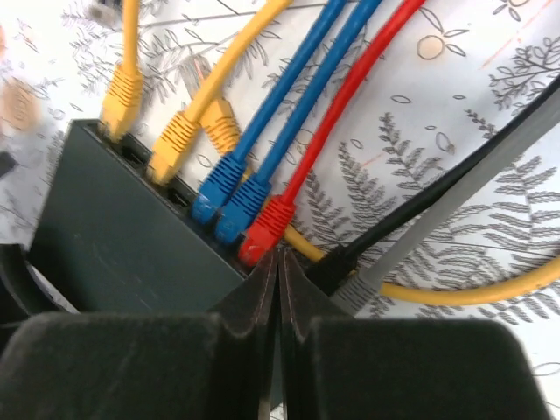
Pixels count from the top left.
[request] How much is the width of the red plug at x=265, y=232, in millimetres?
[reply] 13 millimetres
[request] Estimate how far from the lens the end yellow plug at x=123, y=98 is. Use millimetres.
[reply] 156 millimetres
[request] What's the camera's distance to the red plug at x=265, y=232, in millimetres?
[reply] 148 millimetres
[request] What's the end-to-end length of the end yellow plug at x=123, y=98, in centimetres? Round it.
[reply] 3 centimetres
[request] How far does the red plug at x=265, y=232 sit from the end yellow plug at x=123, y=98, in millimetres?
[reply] 89 millimetres
